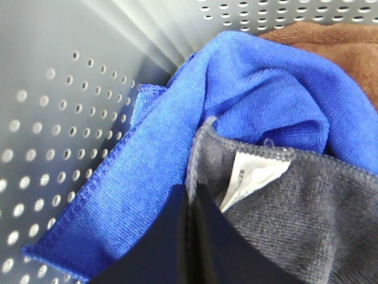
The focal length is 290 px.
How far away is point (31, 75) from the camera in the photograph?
9.7 centimetres

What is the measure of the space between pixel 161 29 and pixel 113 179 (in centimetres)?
8.5

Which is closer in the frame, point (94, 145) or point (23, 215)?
point (23, 215)

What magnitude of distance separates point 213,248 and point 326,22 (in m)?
0.15

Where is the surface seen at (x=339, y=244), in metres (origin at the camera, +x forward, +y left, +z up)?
(0.121, -0.062, -0.047)

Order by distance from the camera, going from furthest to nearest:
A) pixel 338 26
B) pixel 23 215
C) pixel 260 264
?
pixel 338 26 → pixel 23 215 → pixel 260 264

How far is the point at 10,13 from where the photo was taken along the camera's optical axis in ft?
0.28

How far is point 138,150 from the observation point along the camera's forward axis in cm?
13.7

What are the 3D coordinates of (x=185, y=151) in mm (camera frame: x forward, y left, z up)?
(137, 1, -10)

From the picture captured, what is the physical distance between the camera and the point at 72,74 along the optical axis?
0.377 feet

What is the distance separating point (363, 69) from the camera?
6.22 inches

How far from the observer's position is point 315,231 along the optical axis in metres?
0.12

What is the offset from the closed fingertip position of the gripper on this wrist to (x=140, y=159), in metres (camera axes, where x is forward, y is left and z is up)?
(0.015, 0.022, 0.017)

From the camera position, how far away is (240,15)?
0.16 metres

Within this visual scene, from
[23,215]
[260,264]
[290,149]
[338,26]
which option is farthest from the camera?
[338,26]

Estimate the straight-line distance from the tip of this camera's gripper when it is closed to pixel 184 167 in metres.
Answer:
0.02

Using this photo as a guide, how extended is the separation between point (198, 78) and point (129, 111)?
0.05 m

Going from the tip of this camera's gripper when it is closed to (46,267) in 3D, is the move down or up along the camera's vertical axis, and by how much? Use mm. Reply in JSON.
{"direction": "down", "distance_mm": 27}

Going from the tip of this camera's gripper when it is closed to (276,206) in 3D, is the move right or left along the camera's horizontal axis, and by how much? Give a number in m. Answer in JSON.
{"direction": "right", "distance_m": 0.038}

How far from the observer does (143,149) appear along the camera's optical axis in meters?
0.14

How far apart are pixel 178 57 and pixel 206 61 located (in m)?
0.05

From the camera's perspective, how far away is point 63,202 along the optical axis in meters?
0.13

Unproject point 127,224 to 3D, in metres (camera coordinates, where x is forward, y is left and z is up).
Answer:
(0.132, 0.027, -0.043)

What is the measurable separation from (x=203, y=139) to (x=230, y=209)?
33 millimetres

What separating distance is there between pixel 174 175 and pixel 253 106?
0.05 meters

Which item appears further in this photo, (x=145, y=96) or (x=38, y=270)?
(x=145, y=96)

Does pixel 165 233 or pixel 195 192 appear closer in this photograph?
pixel 165 233
